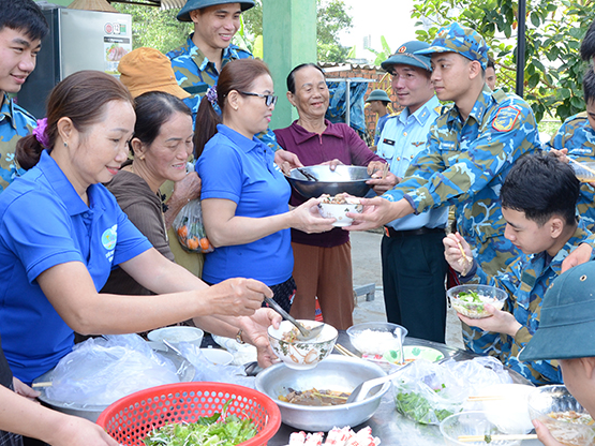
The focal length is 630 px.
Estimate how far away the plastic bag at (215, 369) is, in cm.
205.3
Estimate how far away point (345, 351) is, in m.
2.19
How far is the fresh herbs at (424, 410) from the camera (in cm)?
184.4
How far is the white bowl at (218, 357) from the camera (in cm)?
220.7
